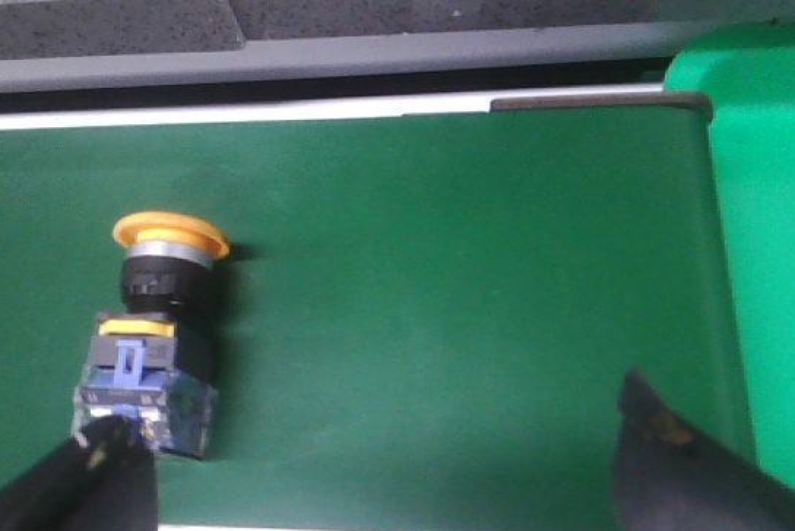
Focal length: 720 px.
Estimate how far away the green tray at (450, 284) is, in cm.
25.7
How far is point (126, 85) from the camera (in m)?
0.339
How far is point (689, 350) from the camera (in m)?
0.232
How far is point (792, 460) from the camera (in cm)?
27.9
